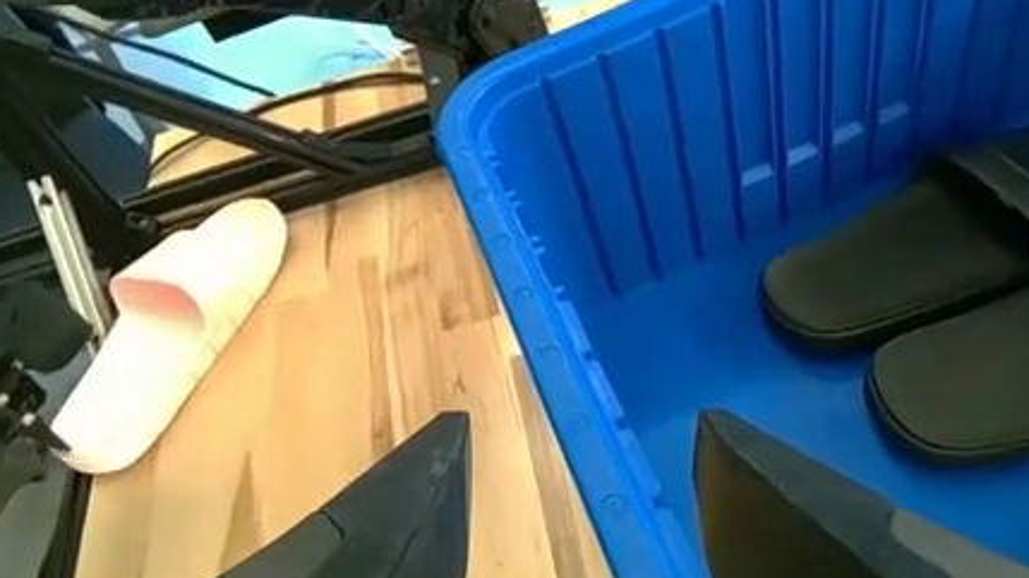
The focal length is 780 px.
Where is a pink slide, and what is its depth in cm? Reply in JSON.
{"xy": [193, 286], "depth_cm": 57.4}
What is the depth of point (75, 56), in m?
0.567
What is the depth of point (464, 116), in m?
0.370
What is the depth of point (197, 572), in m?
0.494
